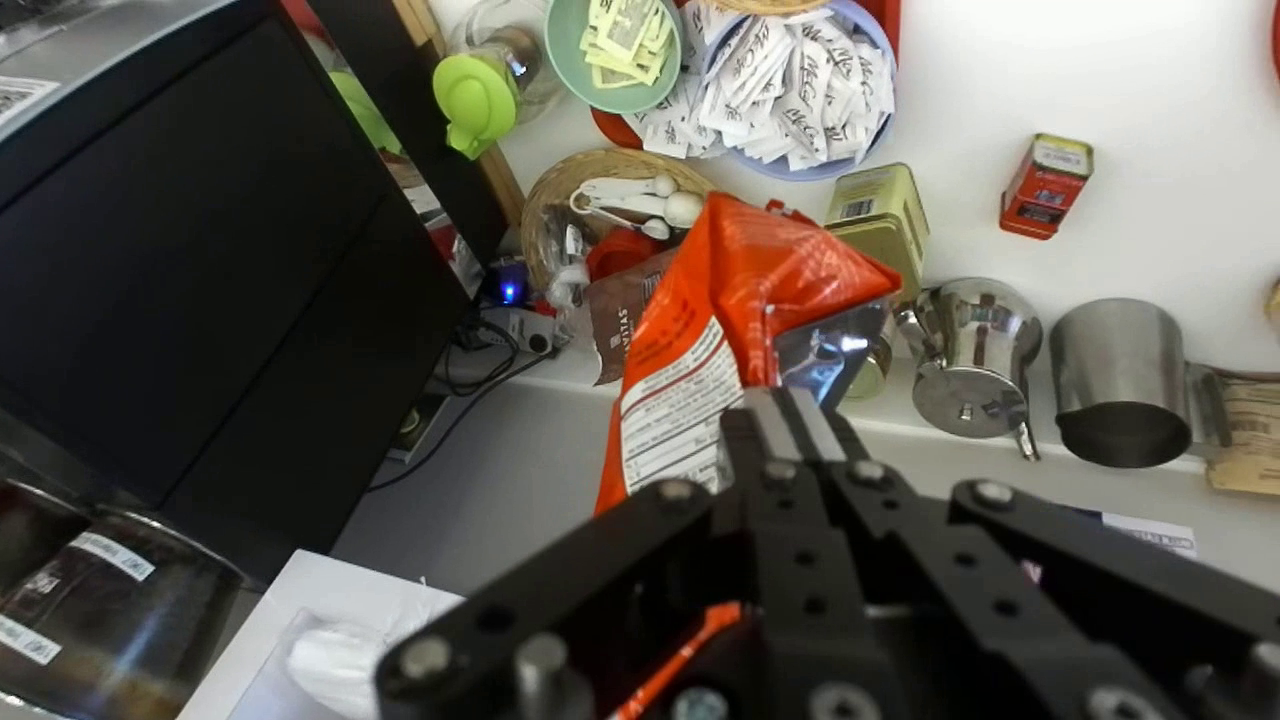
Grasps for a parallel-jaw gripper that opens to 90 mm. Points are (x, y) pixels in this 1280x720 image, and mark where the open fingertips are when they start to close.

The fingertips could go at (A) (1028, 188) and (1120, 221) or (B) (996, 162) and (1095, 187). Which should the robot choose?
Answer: B

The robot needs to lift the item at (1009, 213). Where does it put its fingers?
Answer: [[982, 173], [1100, 193]]

